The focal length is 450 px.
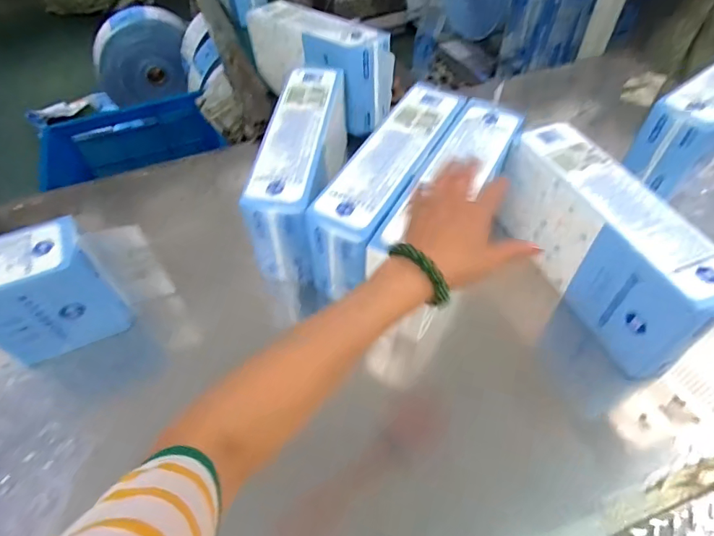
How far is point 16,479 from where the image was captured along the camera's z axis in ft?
1.66

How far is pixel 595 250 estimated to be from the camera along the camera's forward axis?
22.15 inches

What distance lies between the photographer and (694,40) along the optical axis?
1.25m

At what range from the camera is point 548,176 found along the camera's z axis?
23.33 inches

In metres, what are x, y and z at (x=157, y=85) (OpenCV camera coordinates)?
(-0.866, -0.790, 1.922)

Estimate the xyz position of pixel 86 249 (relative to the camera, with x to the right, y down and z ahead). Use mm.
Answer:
(-326, -23, 534)

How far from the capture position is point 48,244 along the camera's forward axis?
524 mm

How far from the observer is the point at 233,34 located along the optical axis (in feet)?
3.73

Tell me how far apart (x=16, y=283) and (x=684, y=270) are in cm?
72.4

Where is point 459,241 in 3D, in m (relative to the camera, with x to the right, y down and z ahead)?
(0.085, -0.023, 0.385)

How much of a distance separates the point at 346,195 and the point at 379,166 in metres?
0.07

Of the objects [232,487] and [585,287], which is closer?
[232,487]

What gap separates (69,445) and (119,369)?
10.1 centimetres

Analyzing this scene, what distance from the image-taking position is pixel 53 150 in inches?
49.49

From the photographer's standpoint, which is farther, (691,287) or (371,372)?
(371,372)

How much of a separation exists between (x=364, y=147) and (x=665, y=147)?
1.455 ft

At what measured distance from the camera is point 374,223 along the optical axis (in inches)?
21.30

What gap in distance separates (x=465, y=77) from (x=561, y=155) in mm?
1570

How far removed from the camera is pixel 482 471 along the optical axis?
693 millimetres

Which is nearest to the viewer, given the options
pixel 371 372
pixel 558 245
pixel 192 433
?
pixel 192 433

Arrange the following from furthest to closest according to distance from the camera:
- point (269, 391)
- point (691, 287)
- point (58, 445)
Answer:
point (58, 445) > point (691, 287) > point (269, 391)

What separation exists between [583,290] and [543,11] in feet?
4.20
